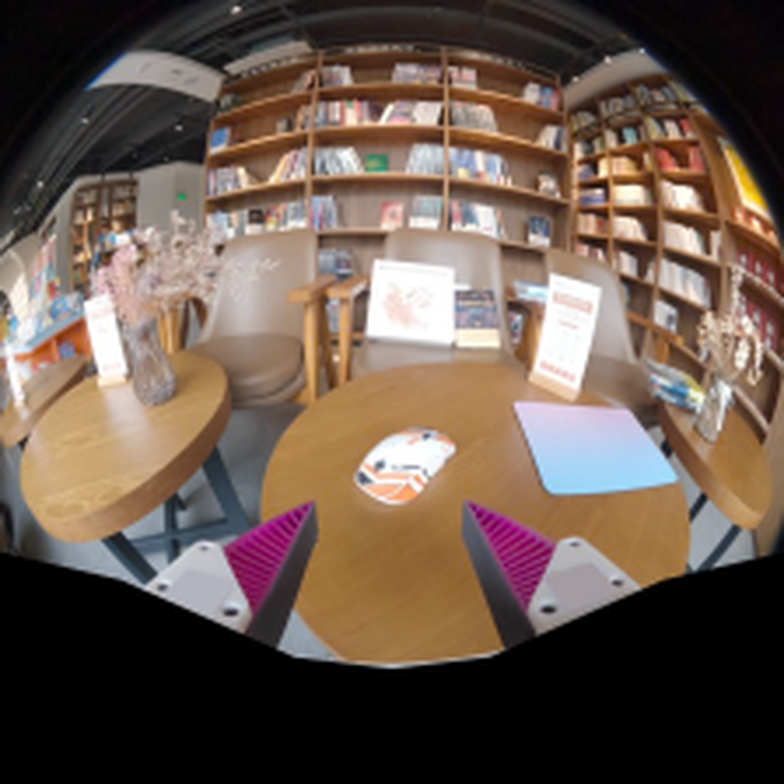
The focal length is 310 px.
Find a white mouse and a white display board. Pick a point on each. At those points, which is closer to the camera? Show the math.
White mouse: at (397, 470), depth ~ 30.2 cm
White display board: at (572, 306), depth ~ 45.5 cm
Compare the depths: 30.2 < 45.5
Answer: white mouse
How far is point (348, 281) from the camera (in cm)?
92.8
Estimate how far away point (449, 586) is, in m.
0.212
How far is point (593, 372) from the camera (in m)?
0.862
